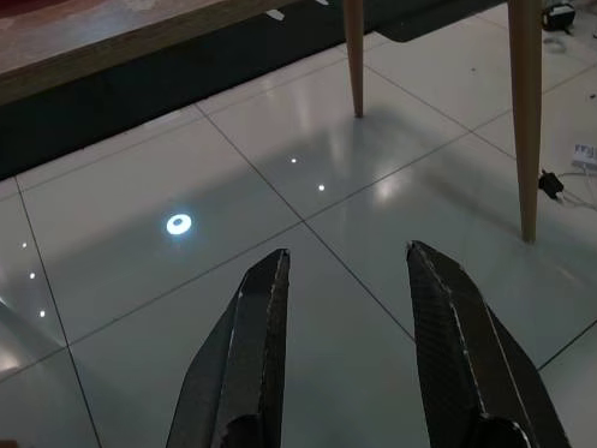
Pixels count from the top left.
<question>So how far away from us is pixel 545,288 in this picture?
Options: 472.3 centimeters | 99.0 centimeters | 216.2 centimeters</question>
<answer>99.0 centimeters</answer>
<question>Estimate depth: pixel 48,61.
Options: 30.0 centimeters | 56.3 centimeters | 105.9 centimeters</question>
<answer>30.0 centimeters</answer>
<question>Tell me the distance between the camera and pixel 478,383.
Options: 7.0 centimeters | 4.0 centimeters</question>
<answer>7.0 centimeters</answer>
<question>camera to pixel 347,191 distance pls
Options: 67.7 centimeters | 37.1 centimeters | 123.4 centimeters | 20.4 centimeters</question>
<answer>123.4 centimeters</answer>
<question>Need depth of pixel 24,189 from the camera.
Options: 133.3 centimeters | 216.8 centimeters</question>
<answer>133.3 centimeters</answer>
<question>What's farther from the viewpoint: pixel 539,273 or pixel 4,196?
Options: pixel 4,196 | pixel 539,273</question>
<answer>pixel 4,196</answer>
<question>Roughly how far is pixel 347,191 from pixel 4,196 in the actual scene?
Options: 91.3 centimeters | 53.3 centimeters</question>
<answer>91.3 centimeters</answer>
